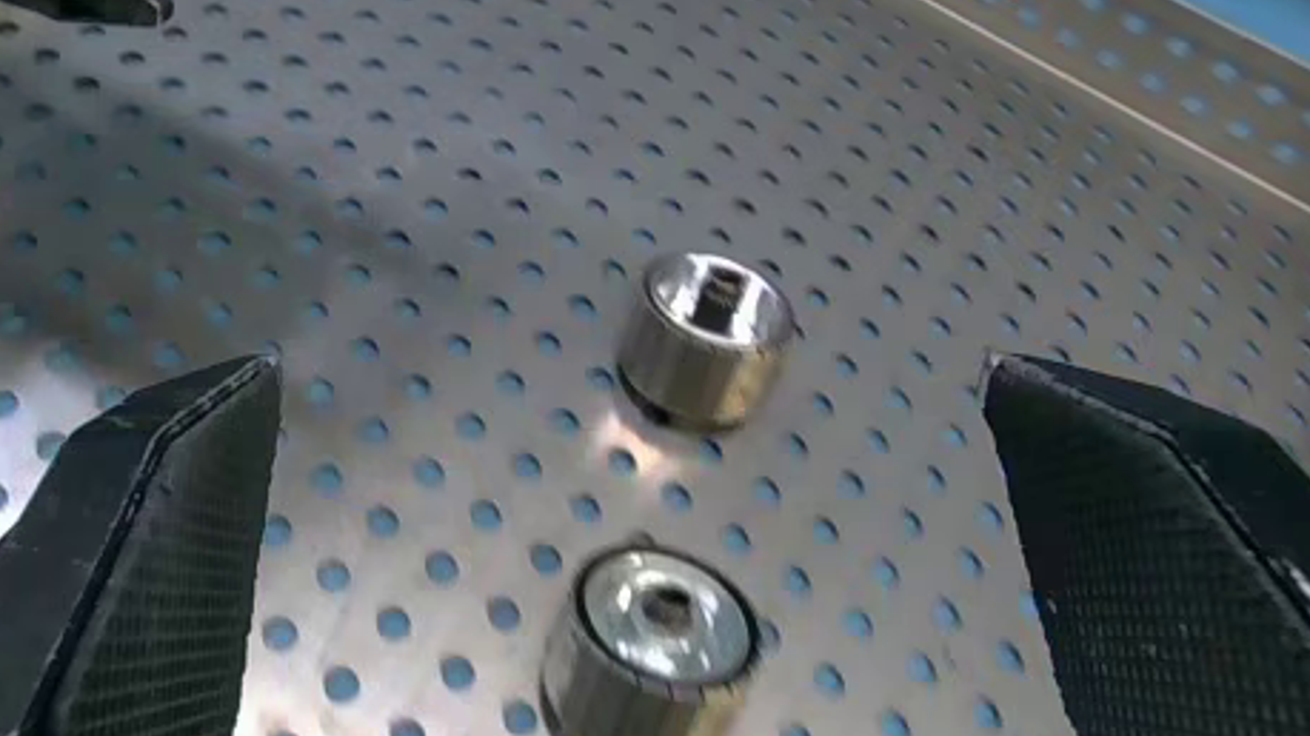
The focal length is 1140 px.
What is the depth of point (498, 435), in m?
0.25
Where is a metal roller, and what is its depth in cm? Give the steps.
Position in the image: (652, 654)
Edge pixels: (558, 624), (734, 706)
Apparent size = sqrt((734 - 558)^2 + (706 - 624)^2) = 194 px
Physical size ≈ 3.3 cm
Depth = focal length * physical size / apparent size = 1140 * 3.3 / 194 = 19.4 cm
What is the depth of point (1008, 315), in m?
0.31
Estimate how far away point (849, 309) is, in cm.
29.5
